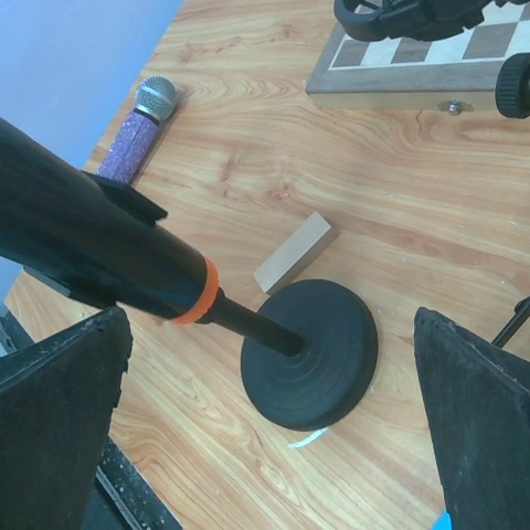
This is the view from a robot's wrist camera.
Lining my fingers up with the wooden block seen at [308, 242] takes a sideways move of 2.3 centimetres right.
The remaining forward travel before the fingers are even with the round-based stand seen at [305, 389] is 5.9 centimetres.
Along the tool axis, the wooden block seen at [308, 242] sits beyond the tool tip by 17.2 centimetres.
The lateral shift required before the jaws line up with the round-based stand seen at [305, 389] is 1.9 centimetres right.
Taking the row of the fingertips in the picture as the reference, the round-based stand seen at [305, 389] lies below it.
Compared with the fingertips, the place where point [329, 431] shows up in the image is lower.
